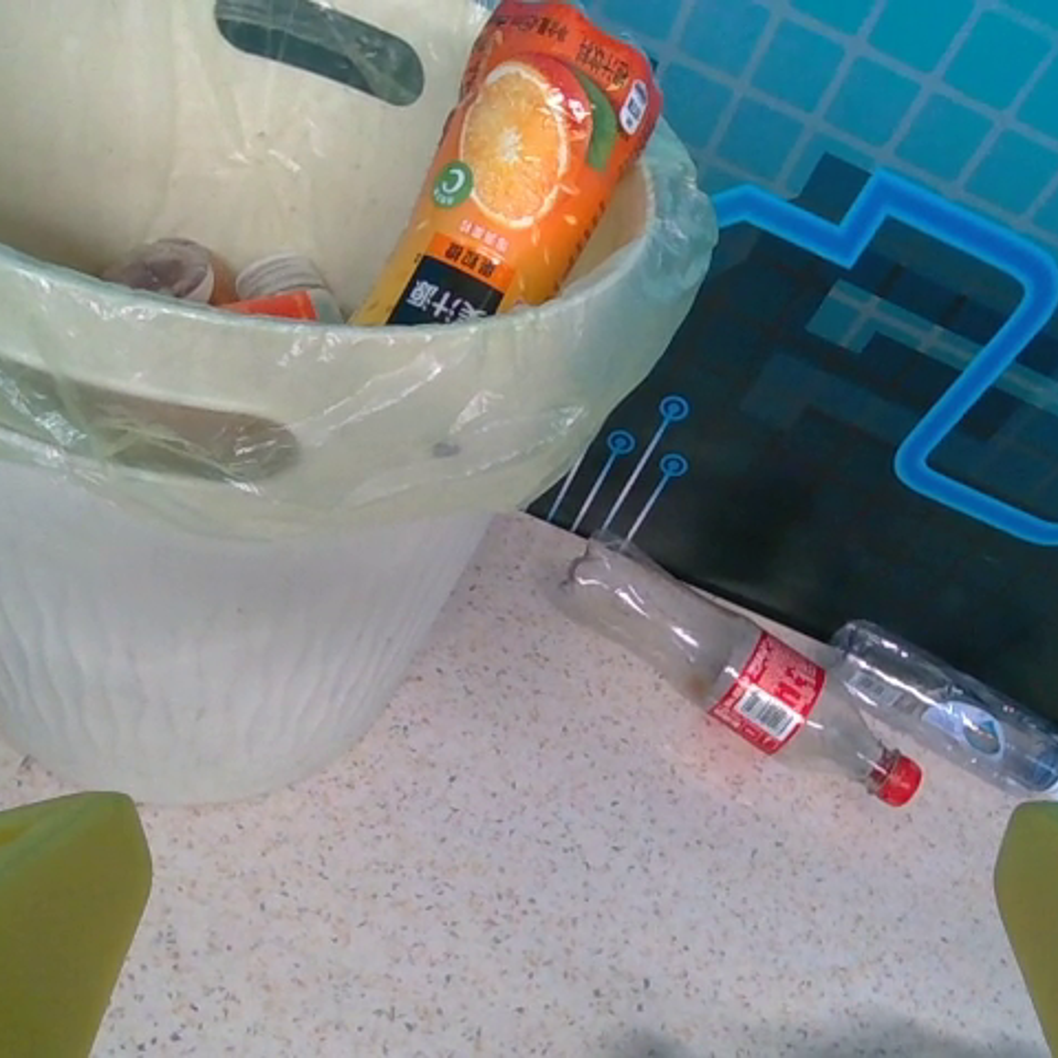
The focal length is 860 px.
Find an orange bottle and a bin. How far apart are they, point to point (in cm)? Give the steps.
Orange bottle: pixel (554, 115), depth ≈ 25.9 cm
Bin: pixel (192, 527), depth ≈ 23.1 cm
Difference across the image ≈ 15.9 cm
Depth difference = 25.9 - 23.1 = 2.8 cm
Total distance = √(difference across the image² + depth difference²) = √(15.9² + 2.8²) = 16.1 cm
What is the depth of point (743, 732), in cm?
50.8
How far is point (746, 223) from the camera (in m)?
0.436
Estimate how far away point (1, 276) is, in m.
0.168
